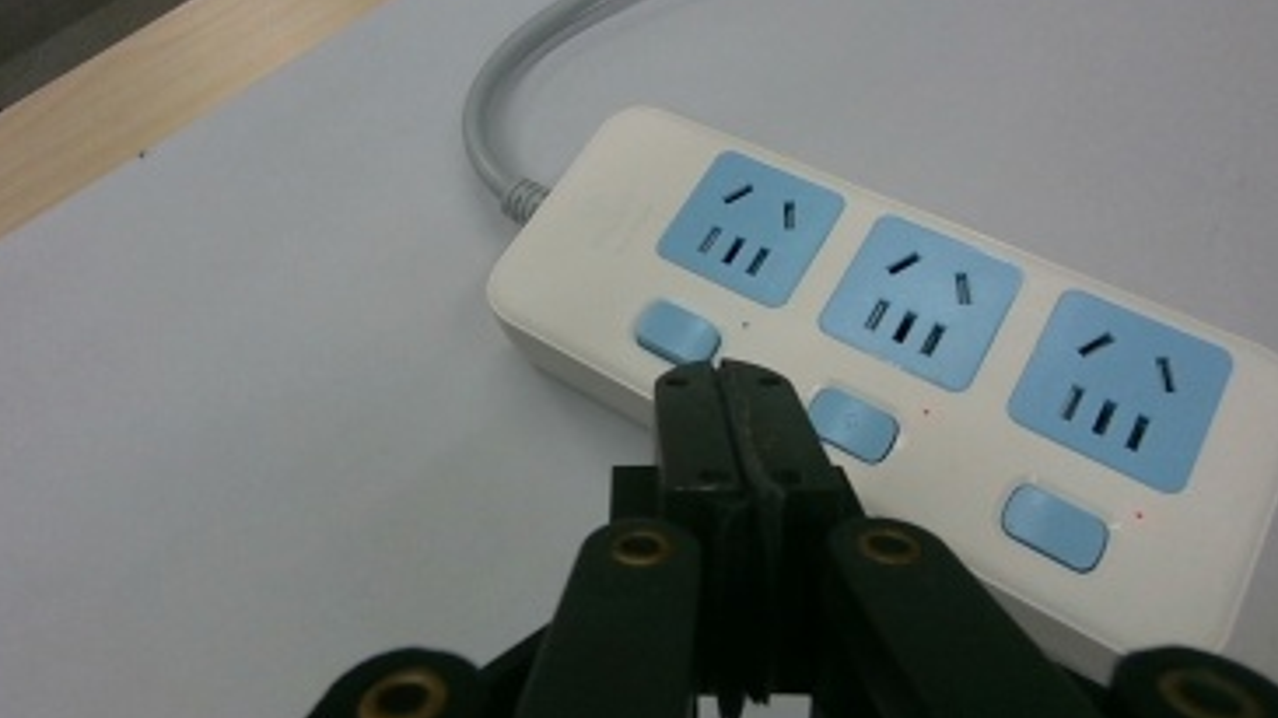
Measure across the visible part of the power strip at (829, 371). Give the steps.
True size ≈ 16.6 cm
Opposite edges: (512, 245), (1260, 544)
Apparent size = √((1260 − 512)² + (544 − 245)²) = 806 px
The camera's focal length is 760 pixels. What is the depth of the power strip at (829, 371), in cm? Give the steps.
Depth = focal length × true size / apparent size = 760 × 16.6 / 806 = 15.7 cm
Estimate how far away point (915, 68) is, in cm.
22.9
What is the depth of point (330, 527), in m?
0.195
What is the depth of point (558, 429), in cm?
19.7
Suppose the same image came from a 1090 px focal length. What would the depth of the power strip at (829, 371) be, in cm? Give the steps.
Depth = focal length × true size / apparent size = 1090 × 16.6 / 806 = 22.4 cm
